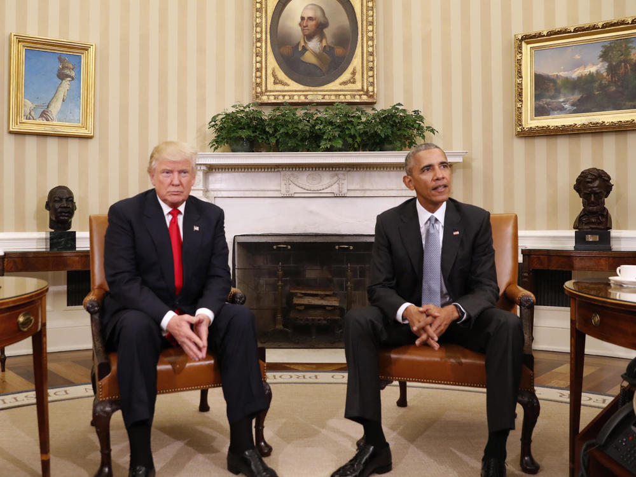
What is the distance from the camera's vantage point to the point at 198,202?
258 centimetres

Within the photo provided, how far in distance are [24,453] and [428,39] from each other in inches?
176

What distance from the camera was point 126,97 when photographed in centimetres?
484

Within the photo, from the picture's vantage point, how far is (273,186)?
15.7 ft

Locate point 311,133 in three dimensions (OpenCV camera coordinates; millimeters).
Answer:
(-53, -918, 4594)

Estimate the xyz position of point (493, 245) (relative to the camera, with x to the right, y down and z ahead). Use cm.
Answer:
(92, 4, 276)

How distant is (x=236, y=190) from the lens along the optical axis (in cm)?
479

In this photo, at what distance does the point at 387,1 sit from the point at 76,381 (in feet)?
13.7

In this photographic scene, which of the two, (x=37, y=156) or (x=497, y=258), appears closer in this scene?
(x=497, y=258)

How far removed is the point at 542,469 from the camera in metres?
2.26

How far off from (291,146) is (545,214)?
92.6 inches

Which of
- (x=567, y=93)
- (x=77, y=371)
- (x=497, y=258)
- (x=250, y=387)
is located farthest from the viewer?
(x=567, y=93)

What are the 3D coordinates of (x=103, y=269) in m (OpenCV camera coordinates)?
(-1.09, 0.16, 2.65)

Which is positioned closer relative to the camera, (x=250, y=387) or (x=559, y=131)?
(x=250, y=387)

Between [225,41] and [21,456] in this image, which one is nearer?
[21,456]

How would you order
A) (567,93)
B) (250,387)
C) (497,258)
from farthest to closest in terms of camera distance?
(567,93)
(497,258)
(250,387)

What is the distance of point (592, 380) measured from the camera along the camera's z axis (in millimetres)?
3662

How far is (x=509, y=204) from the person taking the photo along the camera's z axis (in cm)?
479

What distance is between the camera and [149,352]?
2.09 metres

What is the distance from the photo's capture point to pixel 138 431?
2.02 m

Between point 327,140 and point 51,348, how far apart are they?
9.87 ft

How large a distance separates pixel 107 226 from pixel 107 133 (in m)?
2.44

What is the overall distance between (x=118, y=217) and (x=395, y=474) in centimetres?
167
